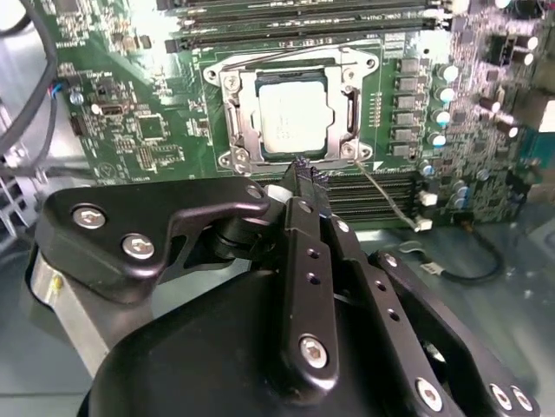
proximity winner the surface at 124,281 vs the surface at 22,23: the surface at 124,281
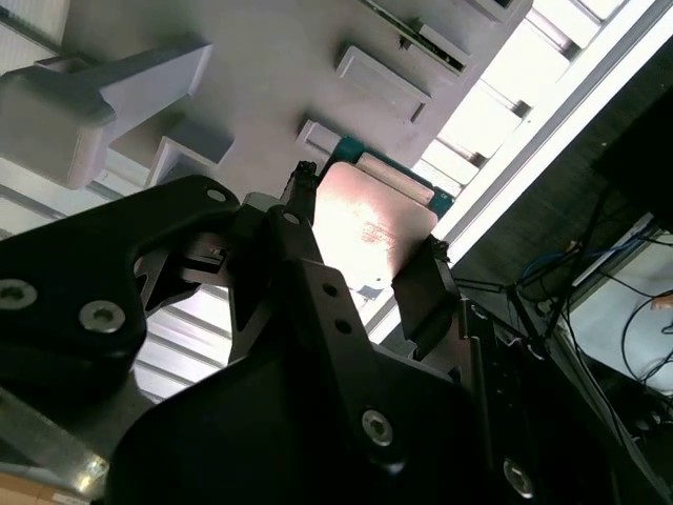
proximity winner the surface at 147,31 vs the surface at 671,253: the surface at 147,31
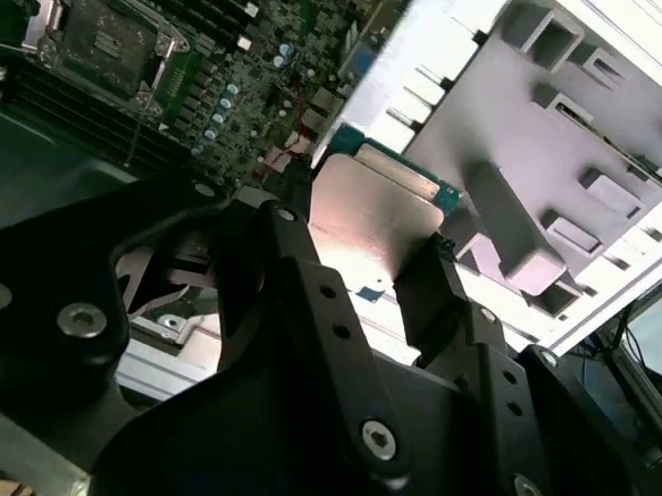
proximity winner the surface at 542,246 vs the surface at 266,401: the surface at 266,401
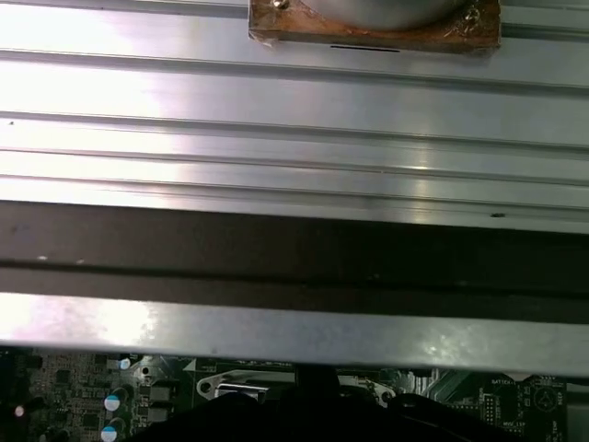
proximity winner the surface at 83,26 vs the surface at 61,354: the surface at 61,354
